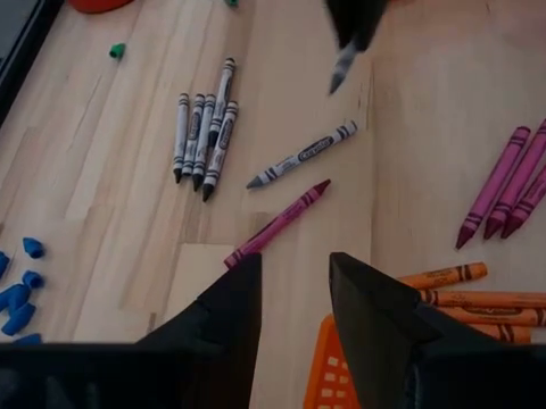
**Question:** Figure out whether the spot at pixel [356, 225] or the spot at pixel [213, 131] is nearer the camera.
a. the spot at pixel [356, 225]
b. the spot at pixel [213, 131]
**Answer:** a.

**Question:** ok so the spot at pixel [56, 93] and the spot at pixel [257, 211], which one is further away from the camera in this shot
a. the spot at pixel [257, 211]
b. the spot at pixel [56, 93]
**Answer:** b.

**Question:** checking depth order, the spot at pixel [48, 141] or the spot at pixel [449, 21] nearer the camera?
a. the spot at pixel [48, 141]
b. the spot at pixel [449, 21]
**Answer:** b.

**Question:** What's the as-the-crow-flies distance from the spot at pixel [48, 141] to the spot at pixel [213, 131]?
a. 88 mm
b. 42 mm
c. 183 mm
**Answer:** c.

